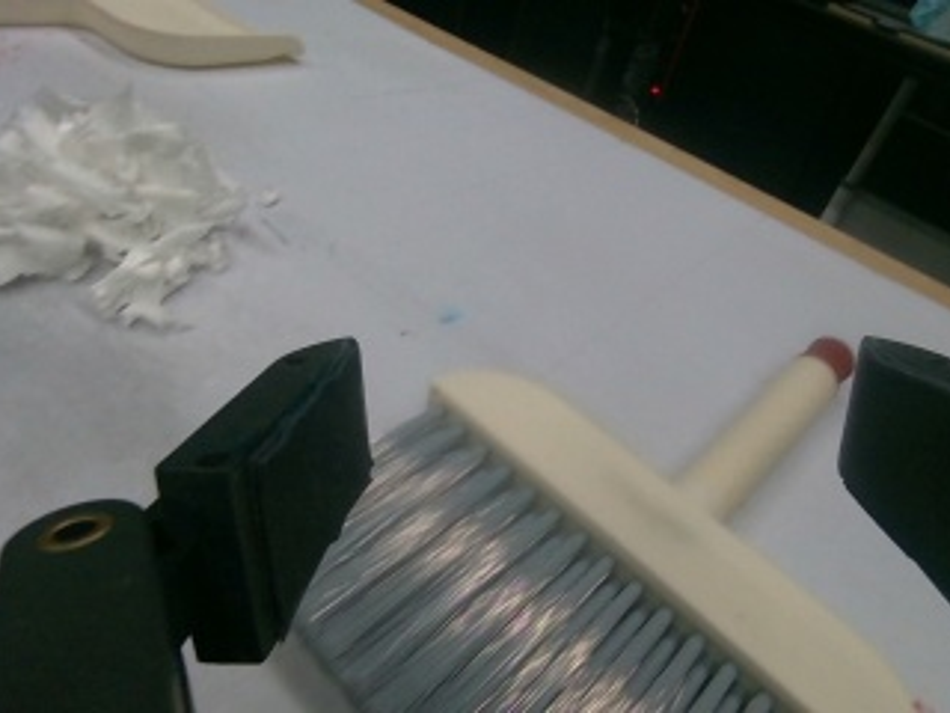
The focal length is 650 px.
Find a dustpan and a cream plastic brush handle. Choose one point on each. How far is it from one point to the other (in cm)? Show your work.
Dustpan: at (185, 46), depth ≈ 36.5 cm
Cream plastic brush handle: at (719, 482), depth ≈ 22.2 cm
Gap in the image plane ≈ 34.7 cm
Depth gap = 36.5 - 22.2 = 14.3 cm
Straight-line distance = sqrt(gap in the image plane^2 + depth gap^2) = sqrt(34.7^2 + 14.3^2) = 37.5 cm
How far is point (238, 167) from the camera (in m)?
0.305
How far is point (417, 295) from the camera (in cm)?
26.5
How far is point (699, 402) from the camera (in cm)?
26.1
